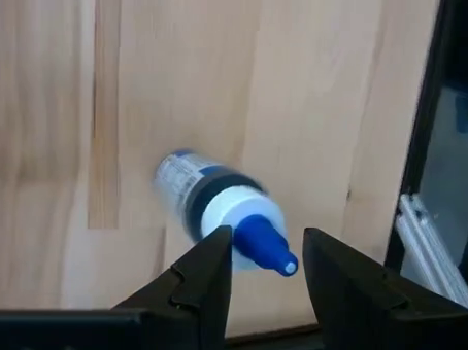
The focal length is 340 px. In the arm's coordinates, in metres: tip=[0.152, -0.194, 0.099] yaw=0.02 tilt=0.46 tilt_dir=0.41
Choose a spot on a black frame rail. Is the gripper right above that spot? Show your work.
Black frame rail: at (419, 150)
Where the gripper would land: (273, 244)
Error right in the picture ≈ 0.190 m
Error up in the picture ≈ 0.018 m
Picture right, in the arm's axes = (cos(yaw), sin(yaw)) = (cos(0.02), sin(0.02)) = (1.000, 0.020)
Picture up, in the arm's axes = (-sin(yaw), cos(yaw)) = (-0.020, 1.000)
Move = error right × picture right + error up × picture up = 0.190 × (1.000, 0.020) + 0.018 × (-0.020, 1.000) = (0.190, 0.022) m
New position = tip + move = (0.152, -0.194) + (0.190, 0.022) = (0.342, -0.172) m
Length of the move = √(0.190² + 0.022²) = 0.191 m
Lined up (within 0.02 m)? 0.191 ≥ 0.02, so no
